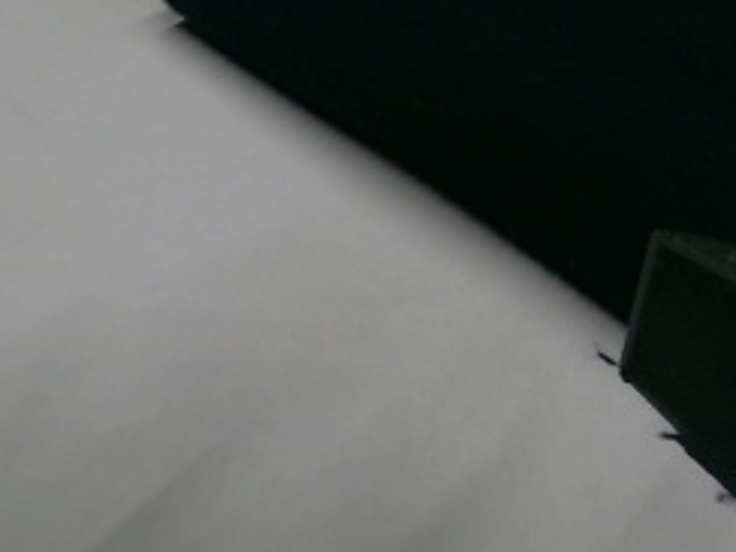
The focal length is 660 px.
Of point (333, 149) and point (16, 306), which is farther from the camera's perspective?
point (333, 149)

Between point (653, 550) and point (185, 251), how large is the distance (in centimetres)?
11.6

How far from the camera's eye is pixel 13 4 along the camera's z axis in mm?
209

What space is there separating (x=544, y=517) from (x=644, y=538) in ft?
0.063

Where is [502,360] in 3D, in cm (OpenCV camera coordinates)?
(3.0, 1.9, 15.4)

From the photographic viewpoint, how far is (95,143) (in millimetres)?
173

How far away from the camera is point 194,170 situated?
6.82 inches

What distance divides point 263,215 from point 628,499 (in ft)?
0.339

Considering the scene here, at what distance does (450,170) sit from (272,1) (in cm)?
8.3

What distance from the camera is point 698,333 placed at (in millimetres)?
79

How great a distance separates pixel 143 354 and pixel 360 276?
55 mm

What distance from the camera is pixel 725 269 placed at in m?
0.077

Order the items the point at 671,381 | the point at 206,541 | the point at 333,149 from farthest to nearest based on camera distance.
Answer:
the point at 333,149 > the point at 206,541 > the point at 671,381

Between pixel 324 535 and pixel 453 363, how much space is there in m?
0.050

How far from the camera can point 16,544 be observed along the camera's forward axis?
0.345ft

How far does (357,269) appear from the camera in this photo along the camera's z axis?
0.162 meters

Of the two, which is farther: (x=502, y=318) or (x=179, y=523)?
(x=502, y=318)

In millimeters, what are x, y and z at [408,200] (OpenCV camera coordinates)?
(10, -20, 182)

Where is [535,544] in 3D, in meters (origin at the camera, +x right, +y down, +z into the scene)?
(0.031, 0.051, 0.128)

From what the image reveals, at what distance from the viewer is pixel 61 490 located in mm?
113

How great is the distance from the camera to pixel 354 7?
0.688 feet

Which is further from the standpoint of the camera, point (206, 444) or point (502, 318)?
point (502, 318)

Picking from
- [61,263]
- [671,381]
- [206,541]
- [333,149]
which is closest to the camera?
[671,381]
